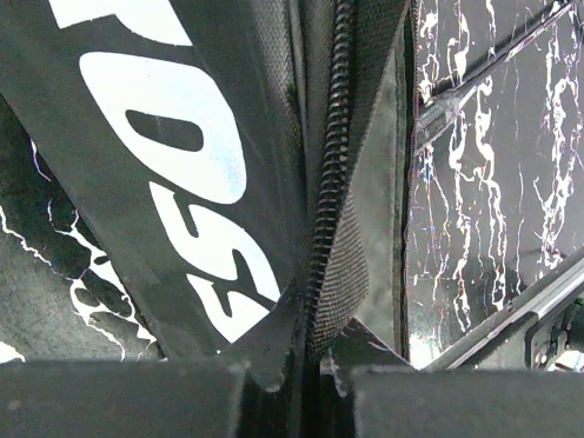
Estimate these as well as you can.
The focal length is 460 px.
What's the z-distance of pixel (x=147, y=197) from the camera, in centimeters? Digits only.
20.8

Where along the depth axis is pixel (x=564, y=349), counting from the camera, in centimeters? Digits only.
55.5

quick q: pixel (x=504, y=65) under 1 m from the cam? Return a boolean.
true

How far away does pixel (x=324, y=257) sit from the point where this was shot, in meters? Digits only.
0.086

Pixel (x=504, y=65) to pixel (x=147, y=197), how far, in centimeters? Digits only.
34.3

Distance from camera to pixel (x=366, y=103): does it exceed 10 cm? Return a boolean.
false

